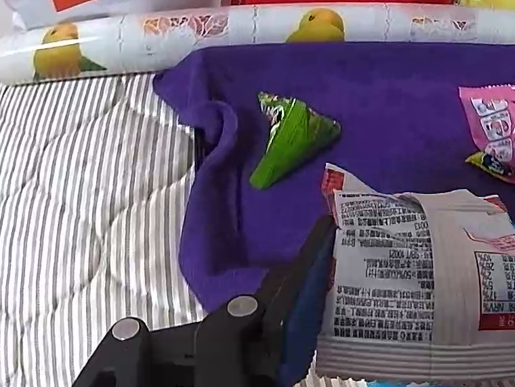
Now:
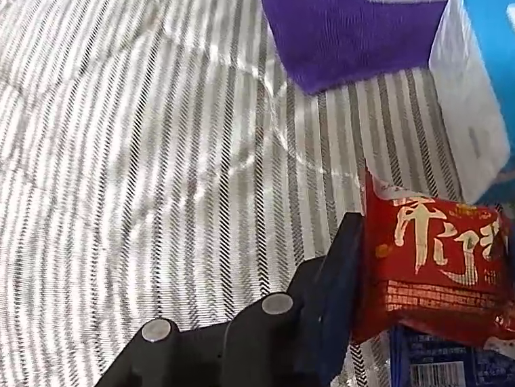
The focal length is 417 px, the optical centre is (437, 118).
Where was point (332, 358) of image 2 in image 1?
on the gripper
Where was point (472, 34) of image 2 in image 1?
hidden
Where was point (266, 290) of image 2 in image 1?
out of view
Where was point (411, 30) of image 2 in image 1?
hidden
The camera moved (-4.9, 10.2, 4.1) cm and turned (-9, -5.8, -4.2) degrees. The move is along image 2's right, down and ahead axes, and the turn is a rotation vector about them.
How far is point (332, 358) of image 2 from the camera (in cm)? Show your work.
Same point in image 1: it moves with the camera, so can't triangulate
Depth ≈ 7.2 cm
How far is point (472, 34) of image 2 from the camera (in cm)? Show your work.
Same point in image 1: hidden, so can't triangulate
Depth ≈ 17.1 cm
